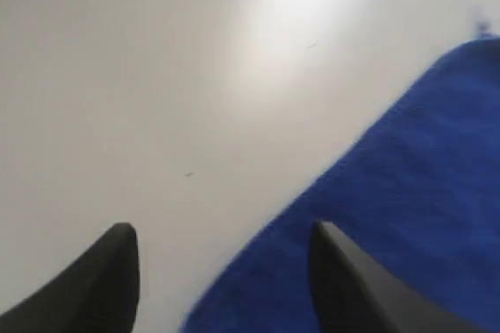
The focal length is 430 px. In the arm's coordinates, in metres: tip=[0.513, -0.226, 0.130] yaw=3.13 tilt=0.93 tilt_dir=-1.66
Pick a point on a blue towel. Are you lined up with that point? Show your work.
Blue towel: at (413, 193)
Where the gripper would land, going straight down: (199, 323)
Offset right in the image ≈ 0.119 m
Offset up in the image ≈ 0.068 m
Image right, in the arm's axes = (cos(yaw), sin(yaw)) = (cos(3.13), sin(3.13)) = (-1.000, 0.012)
Image up, in the arm's axes = (-sin(yaw), cos(yaw)) = (-0.012, -1.000)
Move = offset right * image right + offset up * image up = 0.119 * (-1.000, 0.012) + 0.068 * (-0.012, -1.000) = (-0.120, -0.067) m
Target = tip + move = (0.513, -0.226) + (-0.120, -0.067) = (0.393, -0.293) m
Length of the move = sqrt((-0.120)^2 + (-0.067)^2) = 0.137 m
Lined up (within 0.02 m)? 0.137 >= 0.02, so no
